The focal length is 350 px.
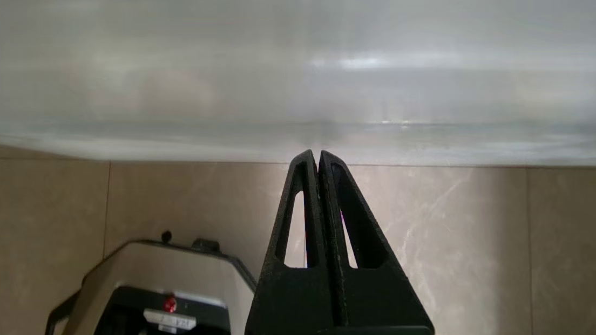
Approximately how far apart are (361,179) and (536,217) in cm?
47.8

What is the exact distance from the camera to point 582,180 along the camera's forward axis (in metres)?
0.955

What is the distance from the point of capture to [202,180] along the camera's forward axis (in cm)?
104.2

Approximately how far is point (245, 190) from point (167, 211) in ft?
0.843

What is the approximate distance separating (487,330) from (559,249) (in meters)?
0.288

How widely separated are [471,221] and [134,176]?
997 mm

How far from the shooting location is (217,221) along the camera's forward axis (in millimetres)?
1030

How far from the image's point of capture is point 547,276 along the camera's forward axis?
36.74 inches

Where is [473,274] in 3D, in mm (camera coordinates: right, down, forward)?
(474, 290, 948)

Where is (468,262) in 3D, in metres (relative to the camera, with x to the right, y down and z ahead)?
(0.462, 0.259, 0.953)

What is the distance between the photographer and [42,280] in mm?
1058

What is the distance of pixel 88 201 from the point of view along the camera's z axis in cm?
106.6

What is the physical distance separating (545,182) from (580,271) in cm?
24.8

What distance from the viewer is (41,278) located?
105.9cm

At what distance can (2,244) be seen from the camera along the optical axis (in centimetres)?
107.7

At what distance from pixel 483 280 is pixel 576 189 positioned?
13.82 inches

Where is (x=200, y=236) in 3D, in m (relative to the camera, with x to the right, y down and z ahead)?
(-0.295, 0.208, 1.039)

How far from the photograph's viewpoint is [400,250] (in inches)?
38.04
